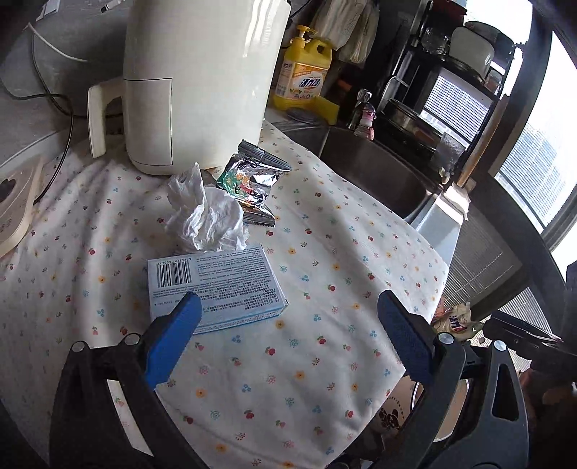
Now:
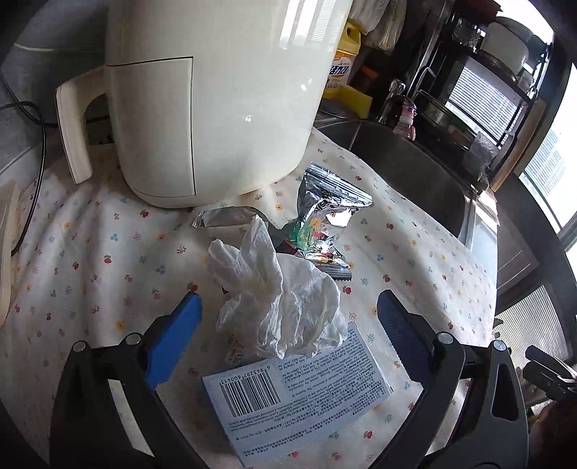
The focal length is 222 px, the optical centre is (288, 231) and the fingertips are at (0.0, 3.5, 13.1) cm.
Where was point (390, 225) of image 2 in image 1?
[318, 193]
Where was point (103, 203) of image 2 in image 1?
[111, 170]
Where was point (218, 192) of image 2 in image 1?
[187, 164]
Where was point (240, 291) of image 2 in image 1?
[181, 205]
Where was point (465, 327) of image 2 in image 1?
[392, 284]
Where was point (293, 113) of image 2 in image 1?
[240, 111]
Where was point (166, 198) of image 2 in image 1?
[153, 166]
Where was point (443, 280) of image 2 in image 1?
[367, 239]
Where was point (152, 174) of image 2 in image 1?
[144, 149]
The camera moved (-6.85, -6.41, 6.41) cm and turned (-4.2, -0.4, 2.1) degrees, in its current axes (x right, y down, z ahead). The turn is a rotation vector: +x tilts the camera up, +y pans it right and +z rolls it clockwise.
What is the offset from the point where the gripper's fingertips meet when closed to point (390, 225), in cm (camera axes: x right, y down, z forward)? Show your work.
In image 1: (318, 193)
Lens distortion: too large to triangulate
Estimated depth ≈ 21.6 cm
Right of the camera ≈ 10.7 cm
Down from the camera ≈ -0.6 cm
From the fingertips = (right, down, depth) − fingertips = (10.7, -0.6, 21.6) − (0.0, 3.5, 13.1) = (10.7, -4.1, 8.5) cm
Between the fingers? no
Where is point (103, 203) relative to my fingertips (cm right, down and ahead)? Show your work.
In image 1: (111, 170)
Lens distortion: too large to triangulate
Estimated depth ≈ 15.6 cm
Right of the camera ≈ -17.6 cm
Down from the camera ≈ -2.6 cm
From the fingertips = (right, down, depth) − fingertips = (-17.6, -2.6, 15.6) − (0.0, 3.5, 13.1) = (-17.6, -6.1, 2.5) cm
Between the fingers? no
